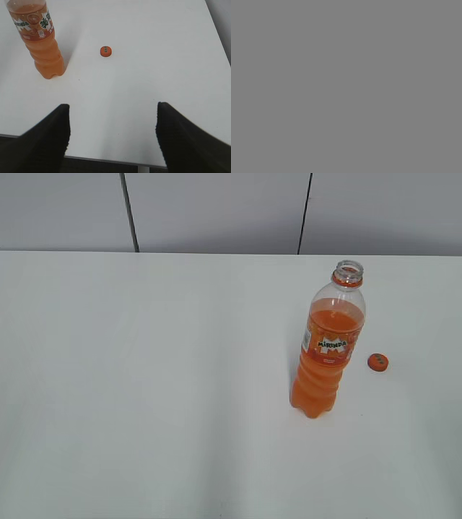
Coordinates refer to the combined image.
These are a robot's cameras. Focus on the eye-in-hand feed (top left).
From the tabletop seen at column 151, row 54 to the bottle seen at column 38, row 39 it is 28.1 centimeters.
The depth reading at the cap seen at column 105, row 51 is 45.2 centimeters.
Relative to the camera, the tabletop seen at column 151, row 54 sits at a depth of 47.5 centimeters.
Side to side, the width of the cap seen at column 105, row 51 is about 3.0 centimeters.
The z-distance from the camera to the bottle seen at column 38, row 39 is 32.3 centimeters.
